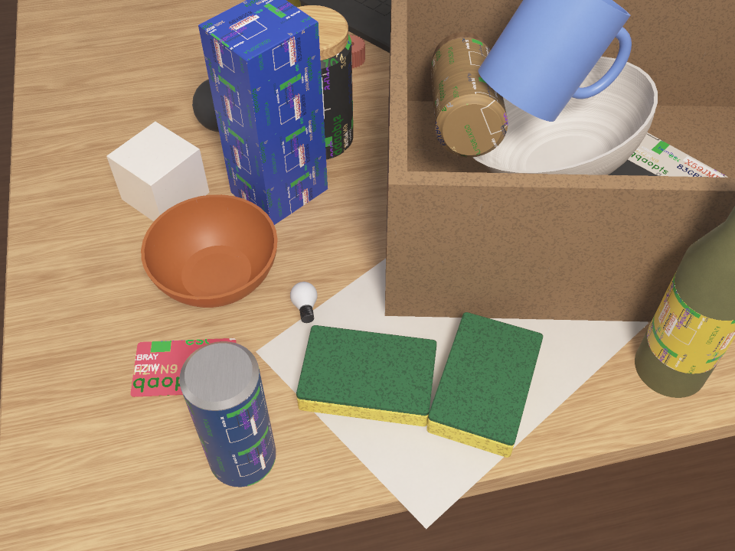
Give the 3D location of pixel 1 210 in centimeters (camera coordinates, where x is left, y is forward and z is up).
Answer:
(77.3, 171.9, 13.8)

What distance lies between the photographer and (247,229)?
0.766 meters

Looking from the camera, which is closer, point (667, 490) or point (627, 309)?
point (627, 309)

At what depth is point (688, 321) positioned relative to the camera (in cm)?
60.5

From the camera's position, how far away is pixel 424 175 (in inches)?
23.63

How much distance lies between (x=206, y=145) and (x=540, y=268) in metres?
0.390

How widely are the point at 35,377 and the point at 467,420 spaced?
14.39 inches

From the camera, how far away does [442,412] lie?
0.640 metres

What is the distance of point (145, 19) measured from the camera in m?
0.996

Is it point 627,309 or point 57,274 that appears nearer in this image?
point 627,309

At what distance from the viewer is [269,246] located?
0.744m

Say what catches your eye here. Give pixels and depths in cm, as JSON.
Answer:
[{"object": "sponge", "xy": [367, 375], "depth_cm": 66.3}, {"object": "can", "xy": [230, 412], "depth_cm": 53.4}]

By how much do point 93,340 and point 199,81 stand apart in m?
0.352

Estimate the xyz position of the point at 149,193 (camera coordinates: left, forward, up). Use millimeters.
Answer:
(203, 758, 76)

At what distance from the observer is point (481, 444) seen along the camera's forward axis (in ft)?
2.107

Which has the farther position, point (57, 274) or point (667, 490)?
point (667, 490)

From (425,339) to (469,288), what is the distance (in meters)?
0.058

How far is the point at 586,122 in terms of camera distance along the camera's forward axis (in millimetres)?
795
